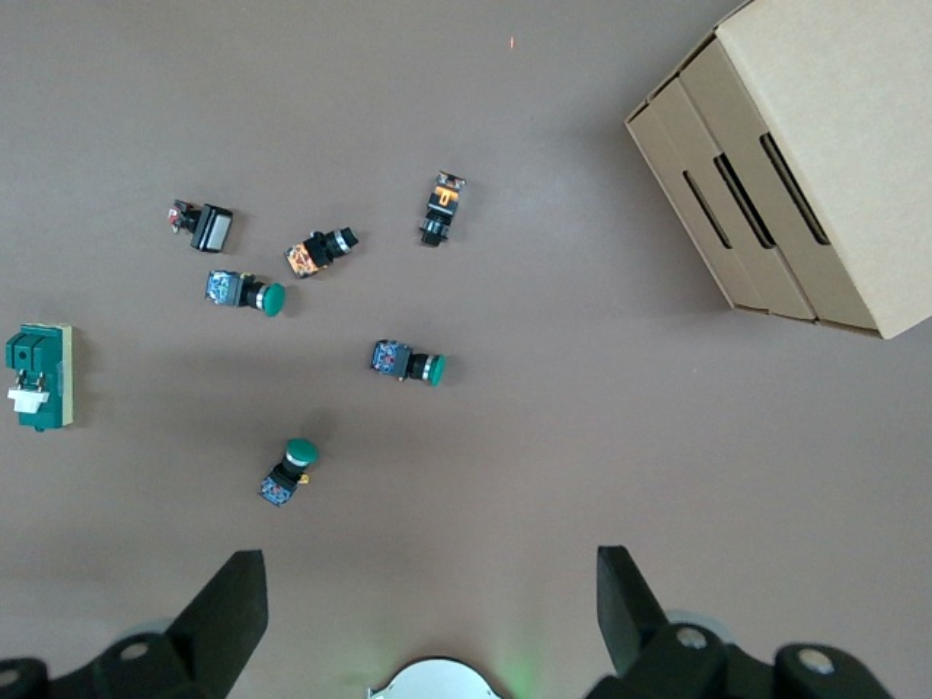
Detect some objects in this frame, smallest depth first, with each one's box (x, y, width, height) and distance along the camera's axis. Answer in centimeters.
1. cardboard drawer box: [628, 0, 304, 338], 37.0 cm
2. small black electronic component: [419, 170, 47, 76], 59.3 cm
3. small black electronic component: [169, 200, 64, 53], 61.1 cm
4. small black electronic component: [284, 227, 74, 51], 61.4 cm
5. small black electronic component: [205, 269, 80, 48], 62.0 cm
6. small black electronic component: [371, 339, 75, 47], 62.7 cm
7. green plastic device: [6, 325, 67, 108], 63.5 cm
8. small black electronic component: [259, 438, 60, 69], 65.8 cm

